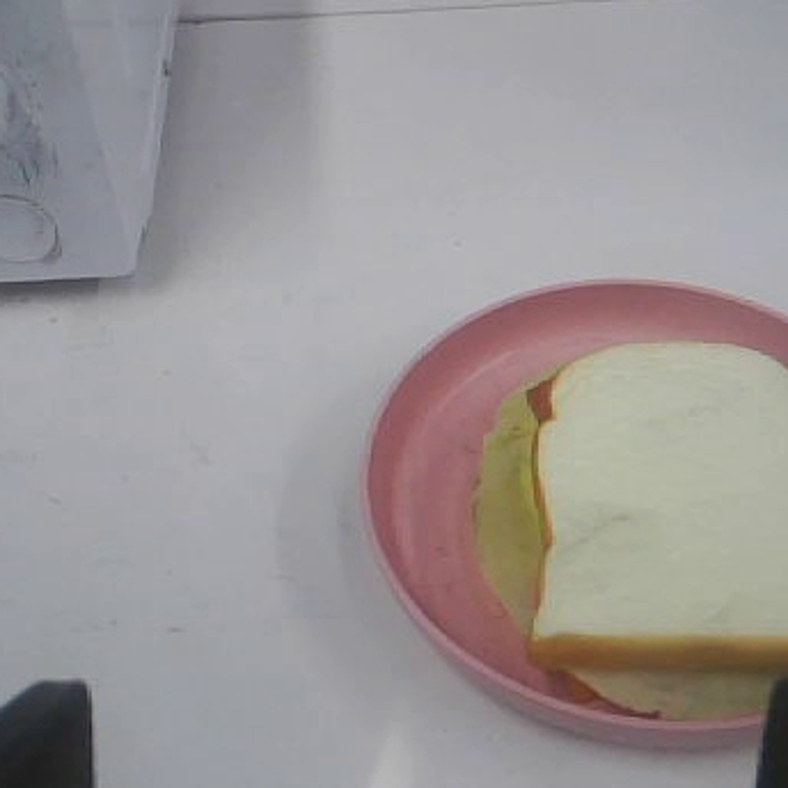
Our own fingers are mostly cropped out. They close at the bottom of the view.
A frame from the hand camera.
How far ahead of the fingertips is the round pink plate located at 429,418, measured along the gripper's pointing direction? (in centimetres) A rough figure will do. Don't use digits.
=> thirty-three centimetres
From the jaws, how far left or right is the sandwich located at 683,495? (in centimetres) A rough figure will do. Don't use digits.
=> nine centimetres to the right
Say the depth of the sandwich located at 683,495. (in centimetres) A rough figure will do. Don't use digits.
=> thirty-eight centimetres
